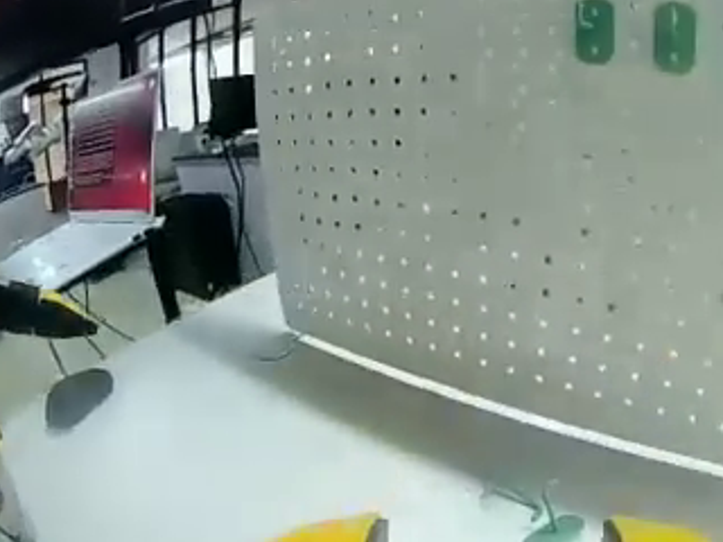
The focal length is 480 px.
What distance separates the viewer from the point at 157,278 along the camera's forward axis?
0.90 m

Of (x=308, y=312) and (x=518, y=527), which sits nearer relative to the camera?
(x=518, y=527)

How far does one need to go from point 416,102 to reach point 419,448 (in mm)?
276

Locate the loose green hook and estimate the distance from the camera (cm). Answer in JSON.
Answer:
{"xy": [545, 531], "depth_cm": 26.9}

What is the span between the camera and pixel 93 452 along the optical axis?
40.3 centimetres

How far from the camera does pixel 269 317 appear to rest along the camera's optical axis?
635mm

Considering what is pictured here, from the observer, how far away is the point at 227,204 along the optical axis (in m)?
2.66

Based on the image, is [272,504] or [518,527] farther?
[272,504]

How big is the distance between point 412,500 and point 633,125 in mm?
301

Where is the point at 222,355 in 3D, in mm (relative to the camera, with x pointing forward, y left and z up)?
(555, 171, -97)

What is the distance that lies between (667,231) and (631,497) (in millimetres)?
198

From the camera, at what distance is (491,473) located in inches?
13.17

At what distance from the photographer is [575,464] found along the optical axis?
325 millimetres

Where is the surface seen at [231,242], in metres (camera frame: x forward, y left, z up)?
(2.704, 0.760, 0.165)

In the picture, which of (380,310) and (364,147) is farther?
(380,310)

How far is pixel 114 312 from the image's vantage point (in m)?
2.74

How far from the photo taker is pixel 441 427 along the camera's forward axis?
39.3 centimetres

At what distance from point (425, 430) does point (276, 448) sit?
133 millimetres
